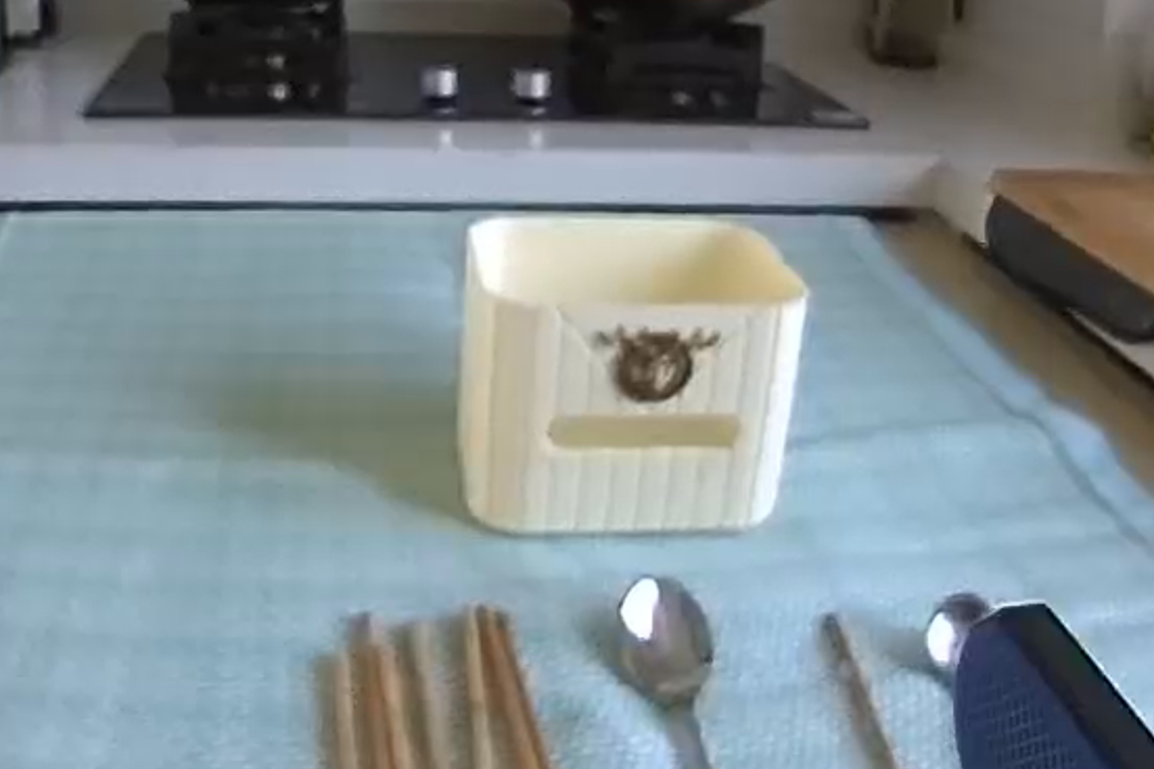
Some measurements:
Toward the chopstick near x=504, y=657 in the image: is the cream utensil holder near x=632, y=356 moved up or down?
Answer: Down.
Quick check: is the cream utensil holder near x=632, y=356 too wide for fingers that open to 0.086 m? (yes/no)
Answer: Yes.
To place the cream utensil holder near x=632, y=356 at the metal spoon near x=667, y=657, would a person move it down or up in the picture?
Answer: Down.
